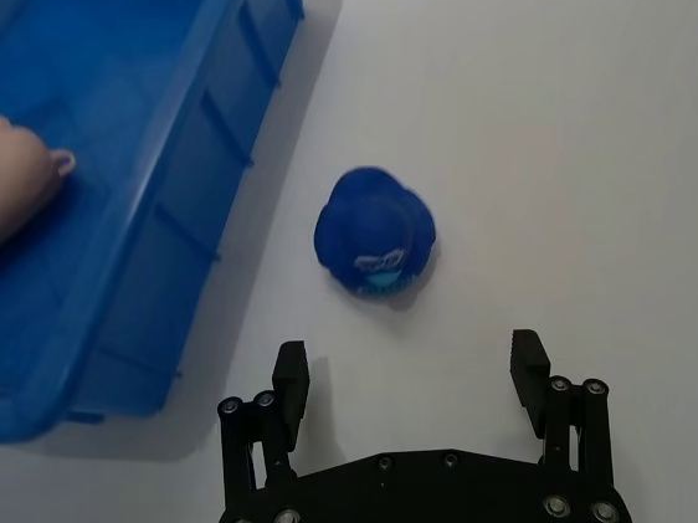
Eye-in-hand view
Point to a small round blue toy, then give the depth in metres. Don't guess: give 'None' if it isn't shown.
<374, 236>, 0.166 meters

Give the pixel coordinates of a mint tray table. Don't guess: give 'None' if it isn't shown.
None

